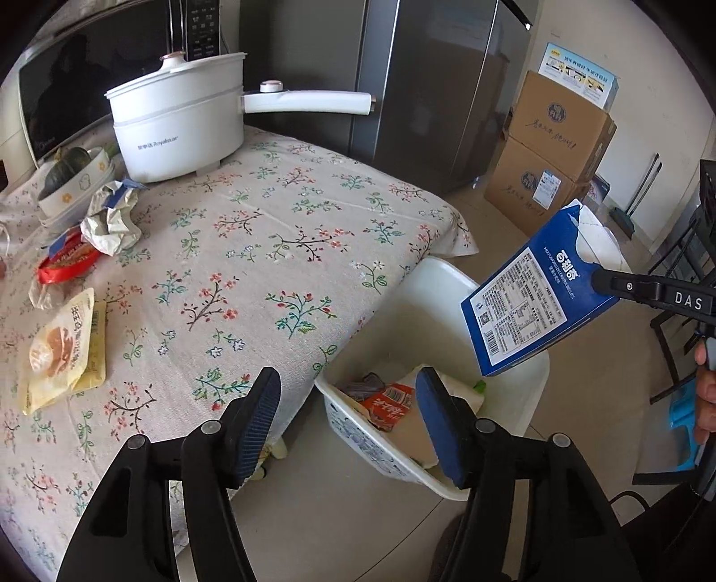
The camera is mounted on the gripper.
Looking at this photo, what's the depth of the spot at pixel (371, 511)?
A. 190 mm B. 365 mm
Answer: B
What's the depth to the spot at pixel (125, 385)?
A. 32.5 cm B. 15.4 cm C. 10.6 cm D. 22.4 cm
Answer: B
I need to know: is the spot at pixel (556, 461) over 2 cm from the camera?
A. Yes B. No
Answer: A
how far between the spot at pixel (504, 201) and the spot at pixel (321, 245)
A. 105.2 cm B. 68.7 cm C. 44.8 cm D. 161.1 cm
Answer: A
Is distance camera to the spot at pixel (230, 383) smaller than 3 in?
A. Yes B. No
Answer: B
